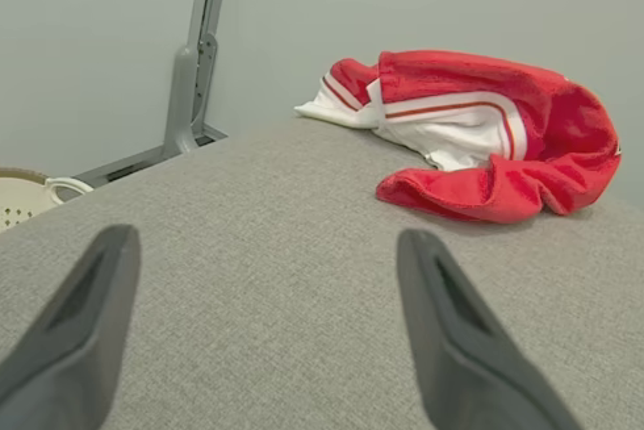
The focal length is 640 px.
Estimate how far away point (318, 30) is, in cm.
96.7
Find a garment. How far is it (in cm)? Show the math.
Pixel: (507, 126)
Opposite edges: (297, 110), (619, 160)
Apparent span = √((619 − 297)² + (160 − 110)²) = 326 px
True span ≈ 25.8 cm
Distance from the camera = focal length × true span / apparent span = 640 × 25.8 / 326 = 50.7 cm
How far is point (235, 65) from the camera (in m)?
1.07
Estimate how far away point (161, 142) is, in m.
1.05
